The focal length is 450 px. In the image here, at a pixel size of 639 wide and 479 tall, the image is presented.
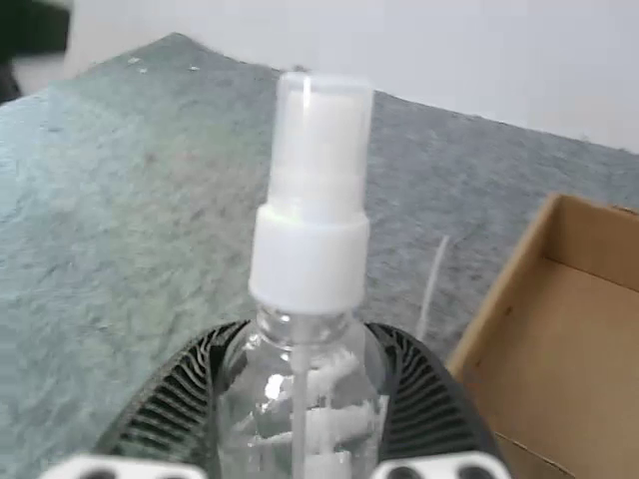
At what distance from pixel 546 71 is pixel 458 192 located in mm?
187

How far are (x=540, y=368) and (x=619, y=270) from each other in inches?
4.19

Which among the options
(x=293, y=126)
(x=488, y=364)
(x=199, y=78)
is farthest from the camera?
(x=199, y=78)

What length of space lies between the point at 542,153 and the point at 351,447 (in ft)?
1.469

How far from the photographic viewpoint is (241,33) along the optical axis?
640 millimetres

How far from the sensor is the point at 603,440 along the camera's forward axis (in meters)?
0.253

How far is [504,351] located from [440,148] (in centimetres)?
24.6

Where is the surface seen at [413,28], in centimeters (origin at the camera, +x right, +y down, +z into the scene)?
(9.8, -24.3, 51.8)

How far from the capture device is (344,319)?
0.311ft

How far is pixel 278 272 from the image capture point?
9.0 cm

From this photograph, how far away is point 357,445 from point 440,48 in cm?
51.3

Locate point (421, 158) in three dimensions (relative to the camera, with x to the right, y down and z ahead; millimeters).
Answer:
(97, -85, 464)

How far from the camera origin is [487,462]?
0.075 m

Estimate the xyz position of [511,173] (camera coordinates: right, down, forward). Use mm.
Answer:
(181, -66, 444)

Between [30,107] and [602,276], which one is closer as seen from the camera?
[602,276]

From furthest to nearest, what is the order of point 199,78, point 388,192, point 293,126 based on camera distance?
point 199,78, point 388,192, point 293,126

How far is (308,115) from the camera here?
83 mm

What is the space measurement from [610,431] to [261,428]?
0.250 meters

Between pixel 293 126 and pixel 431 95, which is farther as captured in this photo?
pixel 431 95

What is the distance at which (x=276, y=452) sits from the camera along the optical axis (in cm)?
9.4

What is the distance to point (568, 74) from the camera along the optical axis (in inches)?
18.83

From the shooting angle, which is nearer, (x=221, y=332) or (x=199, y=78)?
(x=221, y=332)

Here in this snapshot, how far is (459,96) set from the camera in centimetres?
53.8
